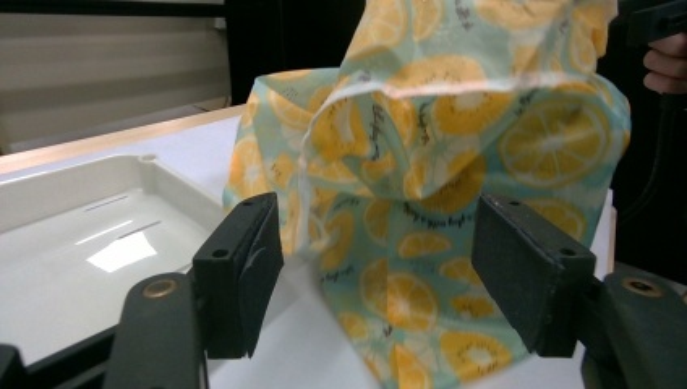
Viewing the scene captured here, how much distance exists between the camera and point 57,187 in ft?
0.943

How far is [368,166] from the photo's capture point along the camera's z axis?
18.8cm

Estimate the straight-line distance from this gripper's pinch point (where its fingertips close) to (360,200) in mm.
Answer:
121

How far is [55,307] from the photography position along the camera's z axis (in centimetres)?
21.9

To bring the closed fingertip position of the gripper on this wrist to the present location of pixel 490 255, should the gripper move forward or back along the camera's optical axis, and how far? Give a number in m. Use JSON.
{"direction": "back", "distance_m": 0.021}

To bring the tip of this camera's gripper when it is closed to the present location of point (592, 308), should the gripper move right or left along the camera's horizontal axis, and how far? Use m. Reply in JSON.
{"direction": "right", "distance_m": 0.035}

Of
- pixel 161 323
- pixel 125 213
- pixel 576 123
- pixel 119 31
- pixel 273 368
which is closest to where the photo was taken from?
pixel 161 323

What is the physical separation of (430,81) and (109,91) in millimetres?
1653

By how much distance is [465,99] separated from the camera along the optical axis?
164mm

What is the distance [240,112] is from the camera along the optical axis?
58.8cm

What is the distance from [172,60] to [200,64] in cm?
15.2

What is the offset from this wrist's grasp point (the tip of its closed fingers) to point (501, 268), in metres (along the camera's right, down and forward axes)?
(0.028, 0.012, -0.027)

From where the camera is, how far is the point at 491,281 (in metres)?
0.090

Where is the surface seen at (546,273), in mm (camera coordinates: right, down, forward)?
(40, 16, 68)

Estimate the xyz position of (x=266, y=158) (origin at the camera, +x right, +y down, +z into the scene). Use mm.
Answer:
(-51, -24, 237)

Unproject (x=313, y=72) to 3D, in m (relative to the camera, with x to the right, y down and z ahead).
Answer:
(-0.023, -0.097, 0.279)

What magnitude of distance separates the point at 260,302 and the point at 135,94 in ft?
5.775

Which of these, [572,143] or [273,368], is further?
[273,368]

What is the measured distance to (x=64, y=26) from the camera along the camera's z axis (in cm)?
122.5

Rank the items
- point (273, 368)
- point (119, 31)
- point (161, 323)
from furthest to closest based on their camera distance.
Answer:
point (119, 31) > point (273, 368) > point (161, 323)

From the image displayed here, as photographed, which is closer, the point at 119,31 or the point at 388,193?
the point at 388,193

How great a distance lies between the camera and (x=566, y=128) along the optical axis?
0.565ft

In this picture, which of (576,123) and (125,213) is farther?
(125,213)

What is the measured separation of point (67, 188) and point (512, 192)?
0.341m

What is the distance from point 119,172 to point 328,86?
0.212 metres

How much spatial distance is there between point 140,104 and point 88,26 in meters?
0.353

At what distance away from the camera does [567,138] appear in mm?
173
